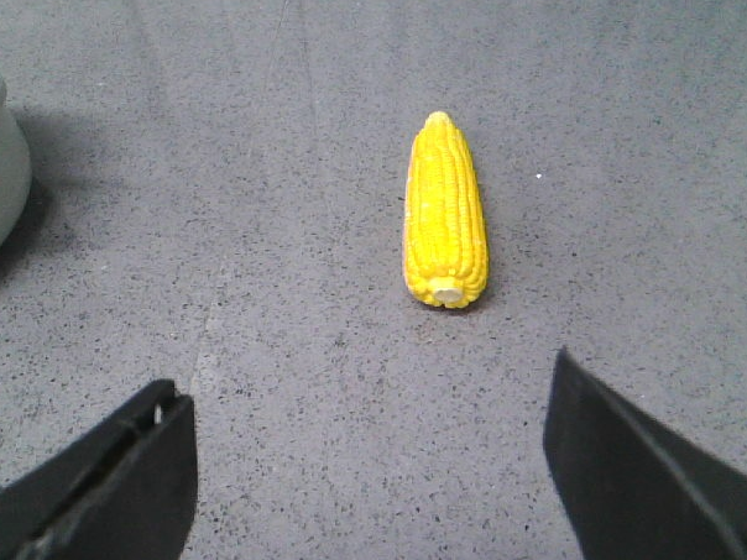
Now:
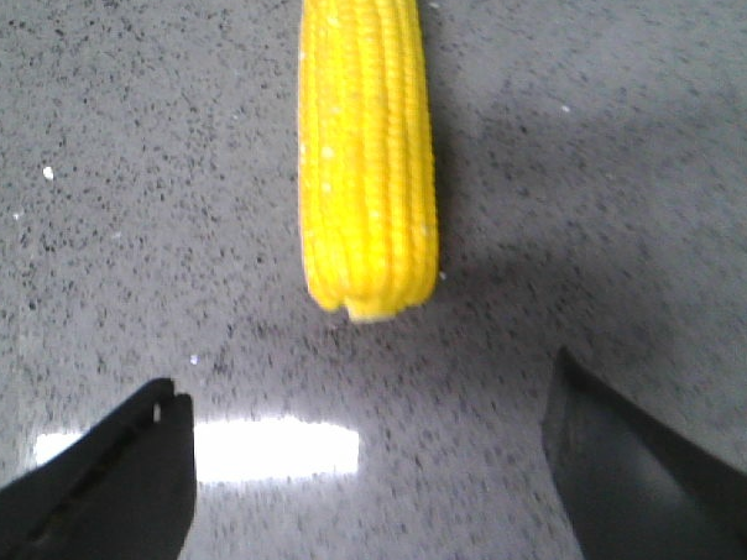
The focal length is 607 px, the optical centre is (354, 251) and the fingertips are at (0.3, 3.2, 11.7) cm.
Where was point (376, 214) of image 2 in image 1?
[453, 228]
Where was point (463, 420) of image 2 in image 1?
[507, 383]
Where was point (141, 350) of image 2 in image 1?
[287, 330]
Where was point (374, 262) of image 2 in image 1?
[451, 249]
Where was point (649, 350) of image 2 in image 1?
[634, 350]
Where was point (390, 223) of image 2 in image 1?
[461, 234]
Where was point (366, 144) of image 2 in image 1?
[447, 201]
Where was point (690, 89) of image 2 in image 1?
[636, 224]
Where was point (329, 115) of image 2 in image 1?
[426, 191]
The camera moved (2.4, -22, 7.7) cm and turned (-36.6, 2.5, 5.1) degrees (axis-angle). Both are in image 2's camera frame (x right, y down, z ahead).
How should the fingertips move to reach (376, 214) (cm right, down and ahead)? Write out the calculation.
In image 1: (453, 228)
Lens distortion: small
With the camera's turn undone = (453, 228) rotated by (36.6, -2.5, -5.1) degrees = (425, -246)
Disparity in y = -246 − 214 = -460 px
Pixels from centre = -246 − 251 = -497 px
Depth = (focal length × move down − pixels from centre × move ahead) ÷ disparity = (607 × (-22) − (-497) × 7.7) ÷ (-460) = (-13354 − (-3826.9)) ÷ (-460) = -9527.1 ÷ (-460) = 20.7 cm
Right of the camera = (x − centre x) × depth ÷ focal length = (376 − 354) × 20.7 ÷ 607 = 0.8 cm
Down from the camera = (y − centre y) × depth ÷ focal length = (214 − 251) × 20.7 ÷ 607 = -1.3 cm
Offset = (right, down, depth) − fingertips = (0.8, -1.3, 20.7) − (0.3, 3.2, 11.7) = (0.5, -4.5, 9.0) cm
Between the fingers? no
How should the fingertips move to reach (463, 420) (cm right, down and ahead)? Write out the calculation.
In image 1: (507, 383)
Lens distortion: small
With the camera's turn undone = (507, 383) rotated by (36.6, -2.5, -5.1) degrees = (482, -37)
Disparity in y = -37 − 420 = -457 px
Pixels from centre = -37 − 251 = -288 px
Depth = (focal length × move down − pixels from centre × move ahead) ÷ disparity = (607 × (-22) − (-288) × 7.7) ÷ (-457) = (-13354 − (-2217.6)) ÷ (-457) = -11136.4 ÷ (-457) = 24.4 cm
Right of the camera = (x − centre x) × depth ÷ focal length = (463 − 354) × 24.4 ÷ 607 = 4.4 cm
Down from the camera = (y − centre y) × depth ÷ focal length = (420 − 251) × 24.4 ÷ 607 = 6.8 cm
Offset = (right, down, depth) − fingertips = (4.4, 6.8, 24.4) − (0.3, 3.2, 11.7) = (4.1, 3.6, 12.7) cm
Between the fingers? no
